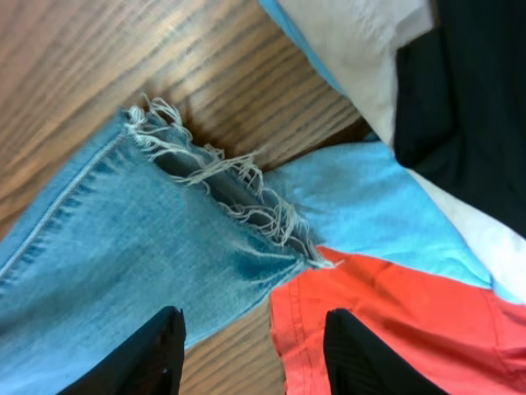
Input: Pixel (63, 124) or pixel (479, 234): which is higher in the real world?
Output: pixel (479, 234)
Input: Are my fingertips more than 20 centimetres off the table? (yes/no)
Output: no
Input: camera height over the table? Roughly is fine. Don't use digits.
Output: eighteen centimetres
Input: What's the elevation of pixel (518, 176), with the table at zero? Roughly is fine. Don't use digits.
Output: four centimetres
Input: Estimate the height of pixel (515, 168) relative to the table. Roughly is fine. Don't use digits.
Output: four centimetres
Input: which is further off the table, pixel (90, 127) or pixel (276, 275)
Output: pixel (276, 275)
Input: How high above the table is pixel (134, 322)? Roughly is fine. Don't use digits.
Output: two centimetres
